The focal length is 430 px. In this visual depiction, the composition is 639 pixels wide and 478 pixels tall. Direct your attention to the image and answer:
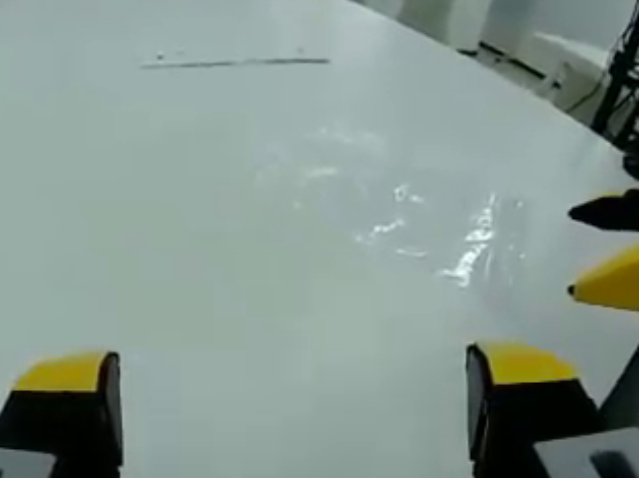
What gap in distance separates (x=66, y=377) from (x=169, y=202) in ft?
0.787

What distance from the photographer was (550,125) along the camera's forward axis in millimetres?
661

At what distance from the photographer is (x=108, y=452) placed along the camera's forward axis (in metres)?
0.080

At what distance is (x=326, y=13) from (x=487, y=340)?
91.6 cm

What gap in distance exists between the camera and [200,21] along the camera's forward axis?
0.697m

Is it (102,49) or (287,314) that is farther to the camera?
(102,49)

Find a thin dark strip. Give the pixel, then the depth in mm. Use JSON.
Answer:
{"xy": [239, 64], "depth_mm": 564}

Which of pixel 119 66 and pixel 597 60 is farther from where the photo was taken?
pixel 597 60

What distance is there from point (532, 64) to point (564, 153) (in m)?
4.232

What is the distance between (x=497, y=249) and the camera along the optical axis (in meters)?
0.357

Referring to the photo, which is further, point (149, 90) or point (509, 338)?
point (149, 90)

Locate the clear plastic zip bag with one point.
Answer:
[422,220]

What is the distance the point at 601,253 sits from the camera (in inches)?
15.13

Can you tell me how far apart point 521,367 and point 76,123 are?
16.53 inches

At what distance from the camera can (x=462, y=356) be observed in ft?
0.863

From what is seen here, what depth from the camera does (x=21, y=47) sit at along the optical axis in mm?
480

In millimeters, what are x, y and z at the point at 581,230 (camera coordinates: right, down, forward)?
(284, 4, 409)

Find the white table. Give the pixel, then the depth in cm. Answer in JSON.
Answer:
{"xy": [35, 175], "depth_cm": 29.6}

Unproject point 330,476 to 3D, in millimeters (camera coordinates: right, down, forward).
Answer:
(7, 119, 190)

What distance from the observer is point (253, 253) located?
0.296m
